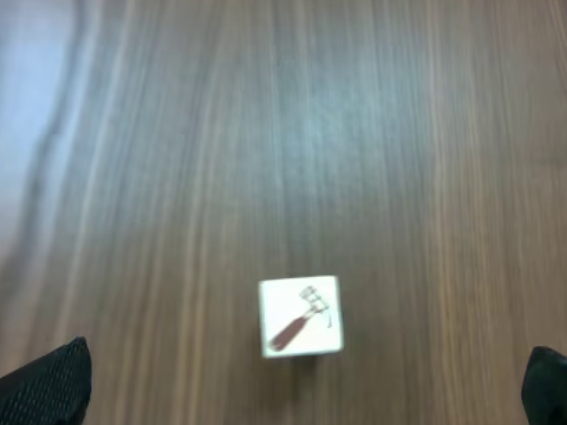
Seen from the camera, the point at [251, 140] lies at a depth of 11.2 in.
Looking through the camera, the point at [233, 92] is about 11.5 in away.
In this image, the depth of the point at [362, 123] is roughly 11.4 in.
